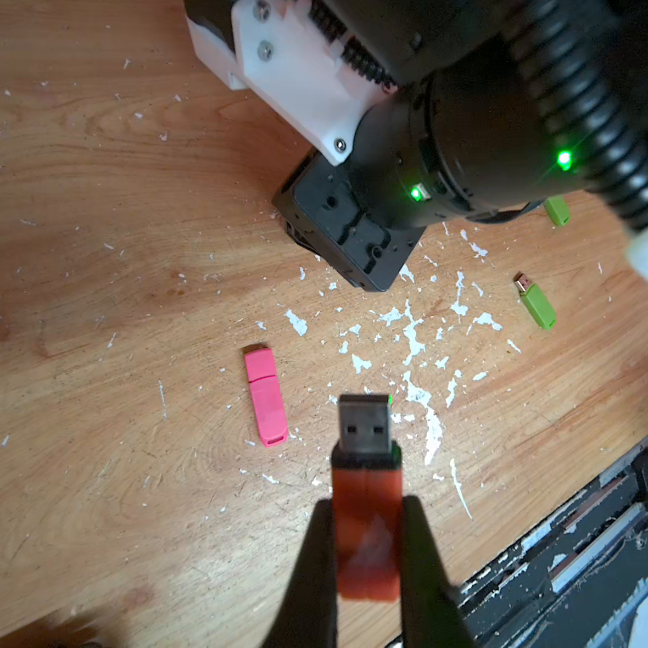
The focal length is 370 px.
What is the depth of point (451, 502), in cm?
29.9
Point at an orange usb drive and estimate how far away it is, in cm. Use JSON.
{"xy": [367, 454], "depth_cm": 8.4}
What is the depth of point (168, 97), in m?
0.243
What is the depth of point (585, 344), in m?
0.380
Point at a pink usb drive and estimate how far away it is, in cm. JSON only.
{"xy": [268, 404], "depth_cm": 24.3}
